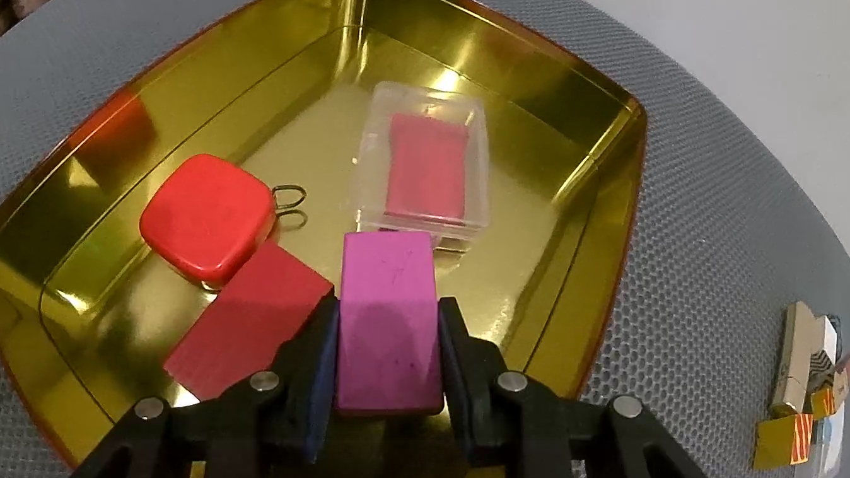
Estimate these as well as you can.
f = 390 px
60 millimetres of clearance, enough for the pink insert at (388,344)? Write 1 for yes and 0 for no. 1
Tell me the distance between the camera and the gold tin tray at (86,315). Maybe 148 millimetres.
